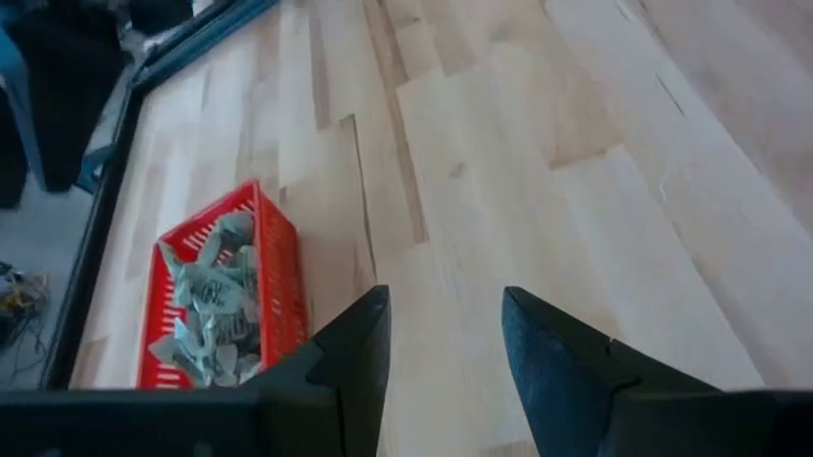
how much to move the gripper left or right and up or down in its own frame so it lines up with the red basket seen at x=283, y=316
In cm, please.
It's 9.1cm left and 8.5cm down in the gripper's frame.

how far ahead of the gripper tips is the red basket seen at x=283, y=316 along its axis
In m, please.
That'd be 0.132m.

